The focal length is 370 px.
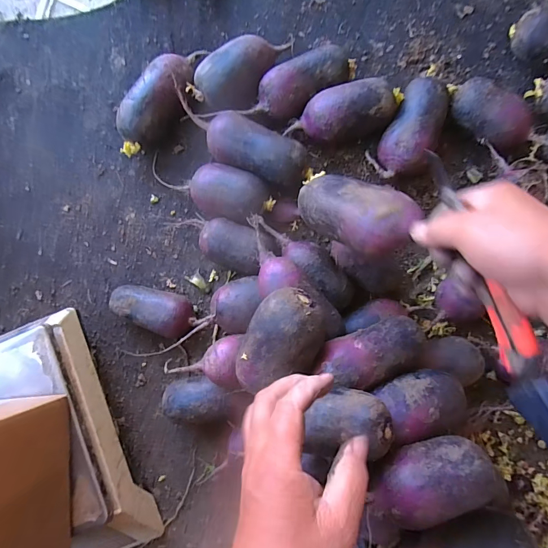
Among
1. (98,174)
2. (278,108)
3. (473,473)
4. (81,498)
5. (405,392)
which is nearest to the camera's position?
(473,473)

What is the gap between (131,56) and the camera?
0.554 meters

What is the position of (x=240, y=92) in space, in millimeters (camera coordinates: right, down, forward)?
(-44, -244, 493)

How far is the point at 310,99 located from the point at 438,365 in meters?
0.373

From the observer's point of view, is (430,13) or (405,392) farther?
(430,13)

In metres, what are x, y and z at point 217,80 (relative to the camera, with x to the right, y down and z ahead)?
(-0.074, -0.254, 0.482)

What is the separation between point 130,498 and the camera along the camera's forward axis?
0.445 metres

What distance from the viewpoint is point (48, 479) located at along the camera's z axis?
1.173ft

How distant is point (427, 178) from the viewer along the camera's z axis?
514mm

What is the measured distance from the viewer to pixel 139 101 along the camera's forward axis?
1.598ft

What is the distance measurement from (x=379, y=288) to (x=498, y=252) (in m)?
0.216

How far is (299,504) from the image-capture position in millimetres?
216

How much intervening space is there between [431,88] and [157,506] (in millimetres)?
649

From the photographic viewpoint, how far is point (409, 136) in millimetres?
455

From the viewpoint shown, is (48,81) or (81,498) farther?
(48,81)

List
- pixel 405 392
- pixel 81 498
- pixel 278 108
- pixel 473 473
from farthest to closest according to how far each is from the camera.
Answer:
pixel 278 108 > pixel 81 498 > pixel 405 392 > pixel 473 473

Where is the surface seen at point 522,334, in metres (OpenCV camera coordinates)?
(0.187, 0.045, 0.277)

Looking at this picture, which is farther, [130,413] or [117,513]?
[130,413]

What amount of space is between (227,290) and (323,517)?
0.923 feet

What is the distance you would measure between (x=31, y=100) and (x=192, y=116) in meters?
0.274

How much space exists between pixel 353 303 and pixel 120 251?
33.9cm

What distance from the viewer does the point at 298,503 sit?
0.709ft

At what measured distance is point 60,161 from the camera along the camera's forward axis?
0.556 metres
